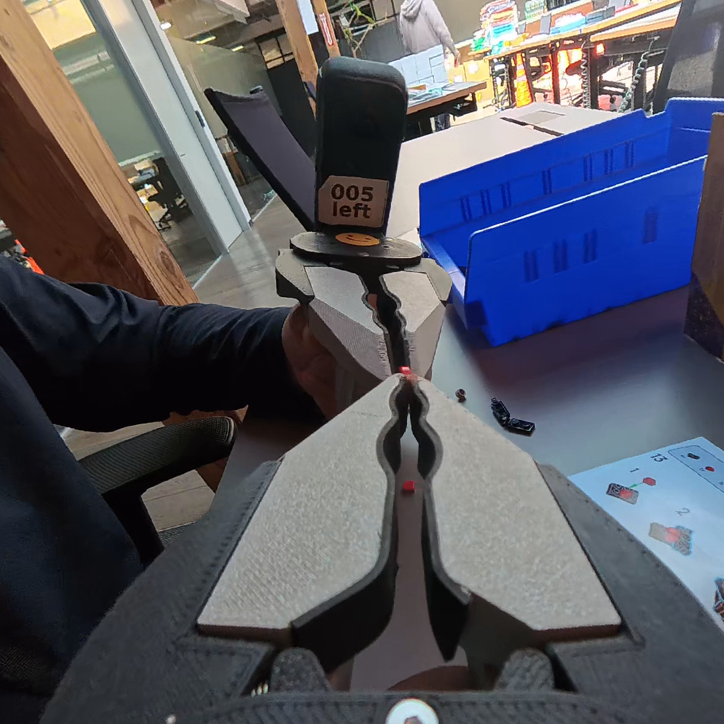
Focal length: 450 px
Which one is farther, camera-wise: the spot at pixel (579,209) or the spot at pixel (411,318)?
the spot at pixel (579,209)
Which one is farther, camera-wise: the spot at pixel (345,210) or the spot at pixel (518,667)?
the spot at pixel (345,210)
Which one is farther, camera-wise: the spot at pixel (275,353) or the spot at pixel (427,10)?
the spot at pixel (427,10)
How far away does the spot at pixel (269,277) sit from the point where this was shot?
approximately 365.3 cm
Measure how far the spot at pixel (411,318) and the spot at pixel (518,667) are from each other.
approximately 15.0 cm
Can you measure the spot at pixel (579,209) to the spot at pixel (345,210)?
approximately 16.8 cm
